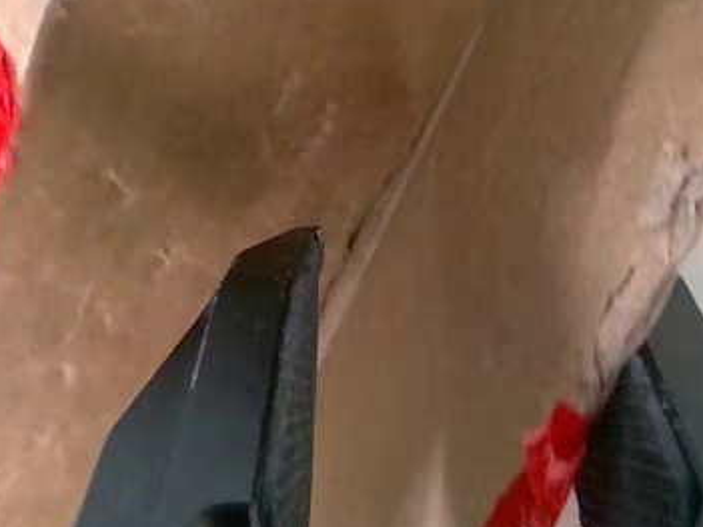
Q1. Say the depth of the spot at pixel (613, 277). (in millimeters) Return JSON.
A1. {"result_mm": 65}

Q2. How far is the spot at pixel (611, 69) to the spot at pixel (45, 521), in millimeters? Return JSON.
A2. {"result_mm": 92}

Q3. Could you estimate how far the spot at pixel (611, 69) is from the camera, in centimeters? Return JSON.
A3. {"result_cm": 7.3}

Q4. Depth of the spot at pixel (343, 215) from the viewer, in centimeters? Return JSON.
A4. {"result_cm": 11.2}

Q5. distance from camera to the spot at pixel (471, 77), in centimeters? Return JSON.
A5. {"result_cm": 10.3}

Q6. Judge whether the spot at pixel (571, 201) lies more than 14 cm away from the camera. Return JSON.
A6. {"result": false}

